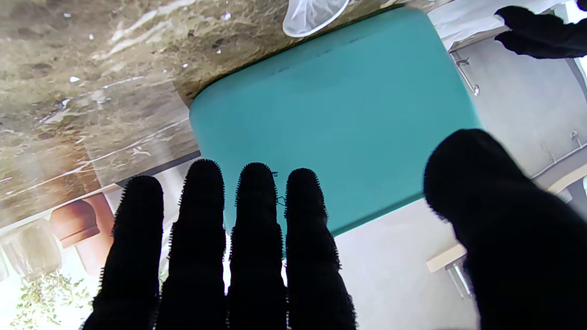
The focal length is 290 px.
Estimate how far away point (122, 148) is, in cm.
30.6
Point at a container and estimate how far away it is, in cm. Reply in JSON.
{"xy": [338, 120], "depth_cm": 21.9}
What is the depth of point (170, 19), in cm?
13.5
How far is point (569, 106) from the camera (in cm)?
79.2
